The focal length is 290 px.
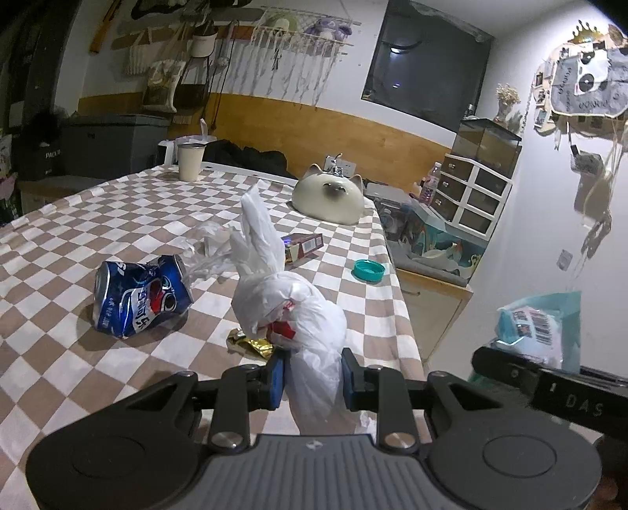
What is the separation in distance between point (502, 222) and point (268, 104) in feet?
4.52

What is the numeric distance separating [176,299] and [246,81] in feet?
5.51

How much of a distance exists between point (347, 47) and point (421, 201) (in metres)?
1.00

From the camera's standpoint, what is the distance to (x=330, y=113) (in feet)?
4.75

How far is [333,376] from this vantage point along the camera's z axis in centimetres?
11.8

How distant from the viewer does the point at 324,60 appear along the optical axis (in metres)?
1.29

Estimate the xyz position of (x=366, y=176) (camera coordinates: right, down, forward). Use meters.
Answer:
(0.306, -0.627, 1.584)

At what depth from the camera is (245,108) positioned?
57.33 inches

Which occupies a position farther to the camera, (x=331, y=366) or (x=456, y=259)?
(x=456, y=259)

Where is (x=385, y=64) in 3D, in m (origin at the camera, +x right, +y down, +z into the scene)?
(0.417, -1.288, 1.306)

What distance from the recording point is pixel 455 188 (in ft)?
3.59

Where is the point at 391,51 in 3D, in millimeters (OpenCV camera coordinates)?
(455, -1377, 1261)

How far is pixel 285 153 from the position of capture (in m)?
1.57

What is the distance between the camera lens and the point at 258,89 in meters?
1.40

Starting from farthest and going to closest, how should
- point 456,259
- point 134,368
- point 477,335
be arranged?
1. point 456,259
2. point 477,335
3. point 134,368

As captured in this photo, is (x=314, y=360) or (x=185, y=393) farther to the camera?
(x=314, y=360)

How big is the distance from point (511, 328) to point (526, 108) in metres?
1.35

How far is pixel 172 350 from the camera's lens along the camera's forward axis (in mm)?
243

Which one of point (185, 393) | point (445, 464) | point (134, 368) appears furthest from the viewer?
point (134, 368)

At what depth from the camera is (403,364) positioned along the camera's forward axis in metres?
0.29

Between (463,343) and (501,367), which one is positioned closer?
(501,367)

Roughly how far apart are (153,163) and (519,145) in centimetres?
192.9

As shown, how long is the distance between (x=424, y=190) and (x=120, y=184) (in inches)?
49.92
